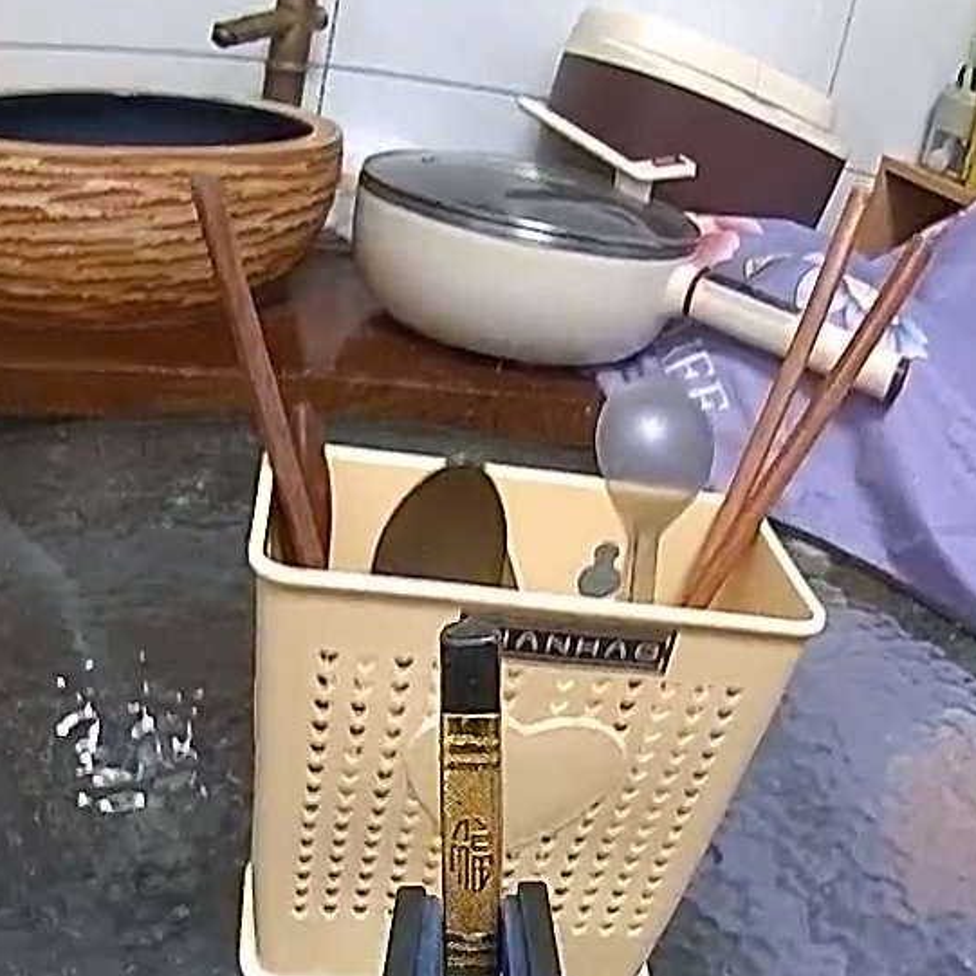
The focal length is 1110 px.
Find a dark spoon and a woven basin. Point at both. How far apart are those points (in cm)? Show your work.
Dark spoon: at (446, 527), depth ≈ 31.0 cm
Woven basin: at (116, 193), depth ≈ 68.4 cm
Offset across the image ≈ 35.8 cm
Depth offset = 68.4 - 31.0 = 37.4 cm
Straight-line distance = sqrt(offset across the image^2 + depth offset^2) = sqrt(35.8^2 + 37.4^2) = 51.8 cm
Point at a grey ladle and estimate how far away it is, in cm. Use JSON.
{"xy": [657, 446], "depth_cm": 31.1}
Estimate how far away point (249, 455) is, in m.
0.65
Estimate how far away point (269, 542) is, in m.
0.27
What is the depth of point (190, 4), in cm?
97.6
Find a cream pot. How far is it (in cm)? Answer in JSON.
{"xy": [527, 257], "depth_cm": 76.4}
